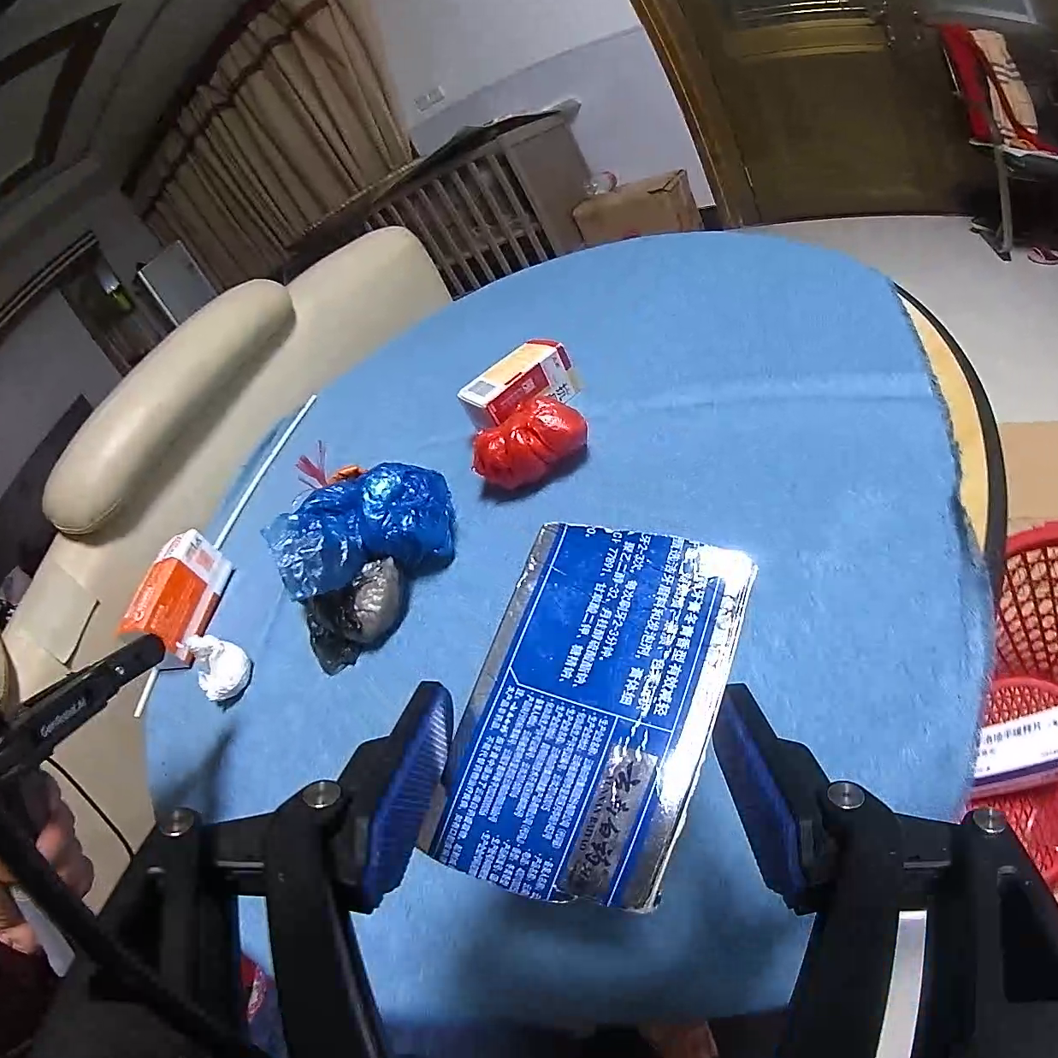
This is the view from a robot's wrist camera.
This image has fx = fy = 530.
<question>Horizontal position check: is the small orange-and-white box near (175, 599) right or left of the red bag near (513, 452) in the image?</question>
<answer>left</answer>
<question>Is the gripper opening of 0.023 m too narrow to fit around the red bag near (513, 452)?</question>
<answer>yes</answer>
